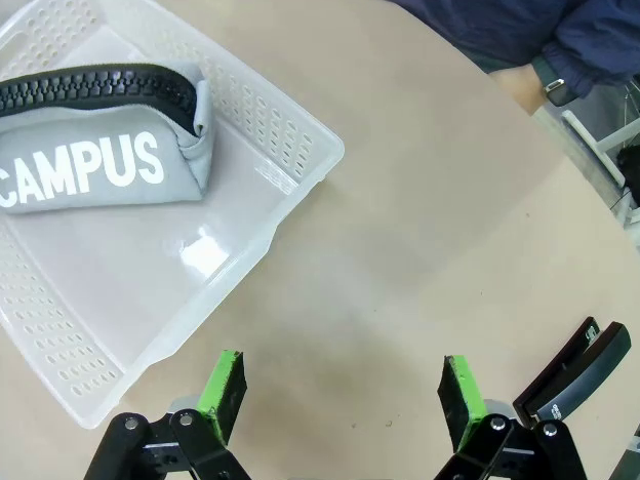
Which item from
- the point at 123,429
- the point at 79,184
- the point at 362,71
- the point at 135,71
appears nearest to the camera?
the point at 123,429

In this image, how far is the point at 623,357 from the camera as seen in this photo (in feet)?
0.71

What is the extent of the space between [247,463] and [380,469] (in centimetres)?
9.1

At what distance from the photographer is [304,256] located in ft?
0.81

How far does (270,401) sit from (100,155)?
0.627 ft

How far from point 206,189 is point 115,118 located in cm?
8.5

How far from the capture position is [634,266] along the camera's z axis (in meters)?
0.25

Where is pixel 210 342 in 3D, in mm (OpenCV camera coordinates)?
(-72, 67, 235)

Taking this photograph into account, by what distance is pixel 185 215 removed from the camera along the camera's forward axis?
0.25 meters

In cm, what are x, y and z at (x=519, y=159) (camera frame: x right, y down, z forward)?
(16.1, -6.6, 26.9)

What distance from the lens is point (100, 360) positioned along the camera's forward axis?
213 millimetres

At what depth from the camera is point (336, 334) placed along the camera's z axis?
238mm

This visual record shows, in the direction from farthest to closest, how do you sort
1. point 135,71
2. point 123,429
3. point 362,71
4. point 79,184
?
point 362,71
point 79,184
point 135,71
point 123,429

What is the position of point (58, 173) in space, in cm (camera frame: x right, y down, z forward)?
(-17.2, -4.5, 20.3)

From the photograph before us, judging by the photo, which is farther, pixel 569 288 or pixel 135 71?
pixel 569 288

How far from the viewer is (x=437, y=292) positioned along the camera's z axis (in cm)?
24.4

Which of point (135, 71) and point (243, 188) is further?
point (243, 188)

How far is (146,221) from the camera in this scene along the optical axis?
25.0cm

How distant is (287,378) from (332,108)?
0.20 m

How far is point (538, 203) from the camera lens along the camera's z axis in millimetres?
262

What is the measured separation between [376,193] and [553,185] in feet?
0.51

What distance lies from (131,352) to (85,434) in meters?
0.09
